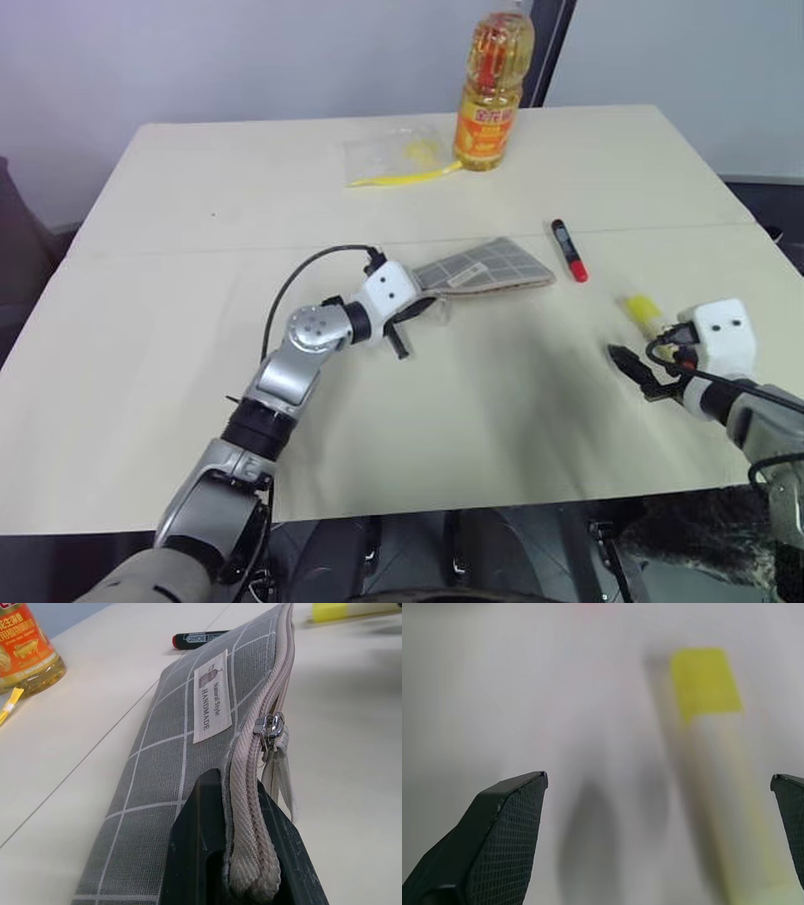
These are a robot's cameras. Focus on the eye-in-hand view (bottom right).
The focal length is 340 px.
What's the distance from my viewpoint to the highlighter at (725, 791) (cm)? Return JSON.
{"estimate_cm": 14.8}
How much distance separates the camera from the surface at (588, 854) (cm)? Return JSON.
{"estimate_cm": 13.4}
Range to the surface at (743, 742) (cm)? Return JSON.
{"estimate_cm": 16.3}
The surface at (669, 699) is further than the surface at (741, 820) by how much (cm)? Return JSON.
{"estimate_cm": 3.7}
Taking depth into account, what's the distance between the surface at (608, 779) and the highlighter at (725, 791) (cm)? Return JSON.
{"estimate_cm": 5.2}
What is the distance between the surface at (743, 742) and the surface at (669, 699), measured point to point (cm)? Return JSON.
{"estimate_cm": 4.2}
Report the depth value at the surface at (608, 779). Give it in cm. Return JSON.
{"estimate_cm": 15.1}
